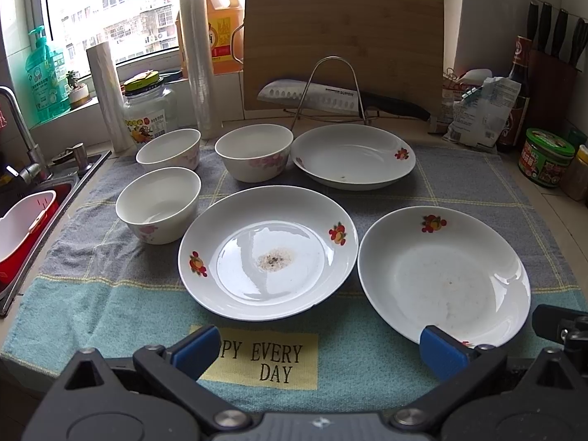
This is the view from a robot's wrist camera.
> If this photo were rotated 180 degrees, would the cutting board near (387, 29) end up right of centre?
no
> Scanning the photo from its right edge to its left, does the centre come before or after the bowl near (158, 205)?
before
